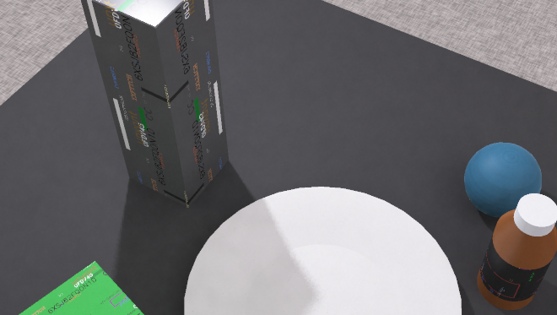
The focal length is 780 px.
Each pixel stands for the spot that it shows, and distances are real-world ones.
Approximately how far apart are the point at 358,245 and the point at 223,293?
124 millimetres

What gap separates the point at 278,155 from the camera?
2.441ft

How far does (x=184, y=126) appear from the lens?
0.64 meters

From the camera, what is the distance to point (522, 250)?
57.6cm

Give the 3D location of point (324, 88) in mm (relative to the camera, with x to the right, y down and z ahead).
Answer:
(47, -71, 799)

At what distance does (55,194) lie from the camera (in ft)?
2.36

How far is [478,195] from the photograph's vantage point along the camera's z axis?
66.3 cm

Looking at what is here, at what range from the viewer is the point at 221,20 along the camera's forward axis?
865 mm

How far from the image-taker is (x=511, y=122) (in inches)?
30.16

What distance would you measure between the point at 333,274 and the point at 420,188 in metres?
0.12

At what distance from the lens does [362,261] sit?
2.181 ft

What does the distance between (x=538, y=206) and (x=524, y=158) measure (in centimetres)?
9.5

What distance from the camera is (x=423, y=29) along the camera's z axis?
224.7 cm

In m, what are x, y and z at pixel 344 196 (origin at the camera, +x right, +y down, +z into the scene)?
(0.059, 0.034, 0.685)

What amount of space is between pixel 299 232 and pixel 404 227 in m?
0.09

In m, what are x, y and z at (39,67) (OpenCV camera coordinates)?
(-0.658, -0.248, 2.168)

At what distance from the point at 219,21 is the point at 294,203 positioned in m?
0.27
